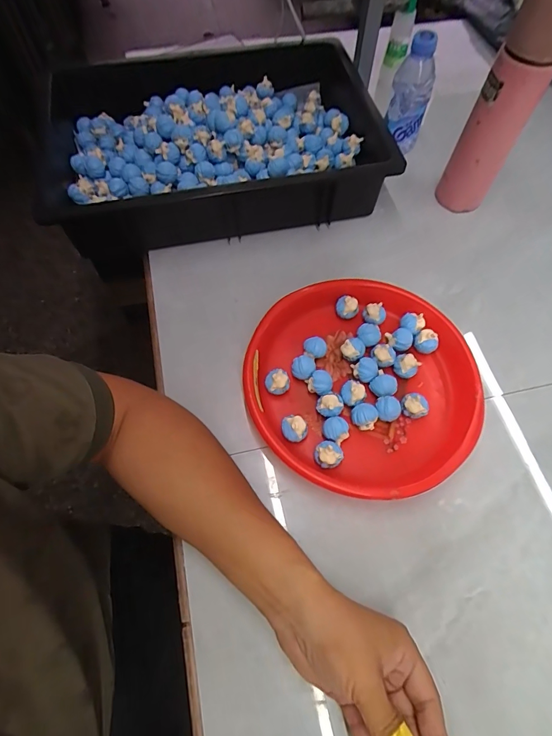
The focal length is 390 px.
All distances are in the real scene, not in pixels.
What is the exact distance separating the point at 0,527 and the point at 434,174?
2.304ft

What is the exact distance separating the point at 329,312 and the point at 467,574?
31.3 cm

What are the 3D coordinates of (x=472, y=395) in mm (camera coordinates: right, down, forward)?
(211, 30, 422)

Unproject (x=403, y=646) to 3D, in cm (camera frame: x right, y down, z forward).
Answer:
(9.9, 21.6, 30.5)

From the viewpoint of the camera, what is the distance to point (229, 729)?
1.074ft

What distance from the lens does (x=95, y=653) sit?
370mm

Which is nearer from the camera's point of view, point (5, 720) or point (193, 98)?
point (5, 720)

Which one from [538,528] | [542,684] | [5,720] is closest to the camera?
[5,720]

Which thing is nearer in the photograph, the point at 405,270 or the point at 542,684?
the point at 542,684

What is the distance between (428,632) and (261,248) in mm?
475

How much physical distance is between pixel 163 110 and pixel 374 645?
0.657 meters

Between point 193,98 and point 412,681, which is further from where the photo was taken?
point 193,98

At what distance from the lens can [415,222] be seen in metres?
0.555

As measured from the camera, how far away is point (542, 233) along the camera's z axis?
548mm

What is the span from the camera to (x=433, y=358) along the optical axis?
0.463 metres

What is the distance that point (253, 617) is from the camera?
1.170 feet

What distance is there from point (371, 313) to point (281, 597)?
1.029 feet

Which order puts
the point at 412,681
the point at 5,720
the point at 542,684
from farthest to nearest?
1. the point at 542,684
2. the point at 412,681
3. the point at 5,720

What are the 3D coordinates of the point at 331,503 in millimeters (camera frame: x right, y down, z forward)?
(57, 139, 403)

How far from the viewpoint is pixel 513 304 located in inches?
19.85

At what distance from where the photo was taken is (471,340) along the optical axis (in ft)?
1.563

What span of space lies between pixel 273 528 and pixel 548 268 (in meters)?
0.496

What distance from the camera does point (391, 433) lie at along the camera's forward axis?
430mm
